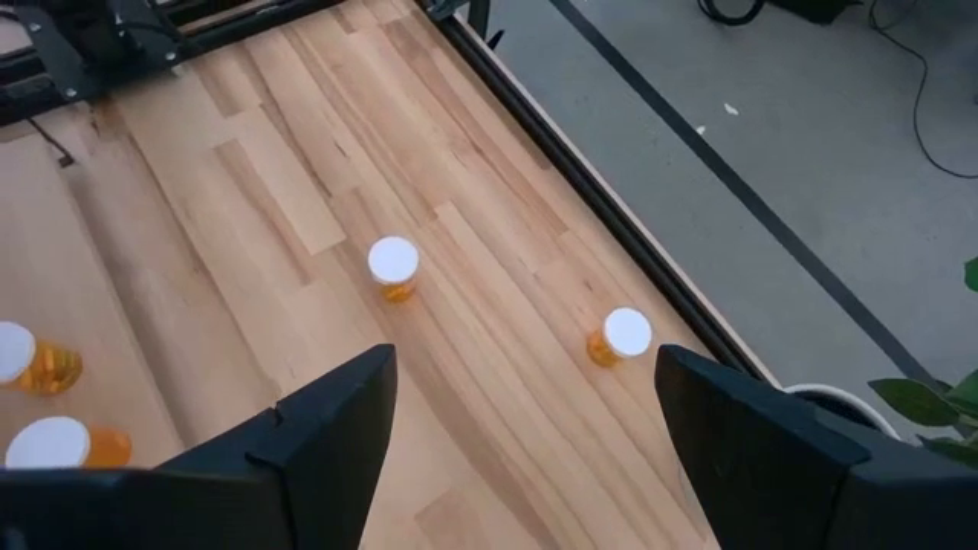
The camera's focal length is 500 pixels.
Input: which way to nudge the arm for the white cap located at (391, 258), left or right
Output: left
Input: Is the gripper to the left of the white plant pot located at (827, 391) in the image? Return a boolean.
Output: True
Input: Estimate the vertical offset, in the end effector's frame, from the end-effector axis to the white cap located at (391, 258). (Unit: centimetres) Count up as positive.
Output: -8.7
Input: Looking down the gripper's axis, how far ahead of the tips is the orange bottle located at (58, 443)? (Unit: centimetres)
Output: 17.3
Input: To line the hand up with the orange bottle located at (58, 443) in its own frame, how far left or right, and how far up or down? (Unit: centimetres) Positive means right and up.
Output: [-29.8, -16.4]
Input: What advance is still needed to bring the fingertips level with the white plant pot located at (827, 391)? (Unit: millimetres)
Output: 229
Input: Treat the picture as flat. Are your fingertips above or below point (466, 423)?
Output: Above
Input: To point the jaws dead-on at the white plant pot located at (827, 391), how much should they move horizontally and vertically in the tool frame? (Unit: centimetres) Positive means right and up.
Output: [25.3, -16.0]
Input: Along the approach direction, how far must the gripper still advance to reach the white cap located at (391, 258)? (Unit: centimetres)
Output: 33.6
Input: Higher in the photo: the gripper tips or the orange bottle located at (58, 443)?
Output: The gripper tips
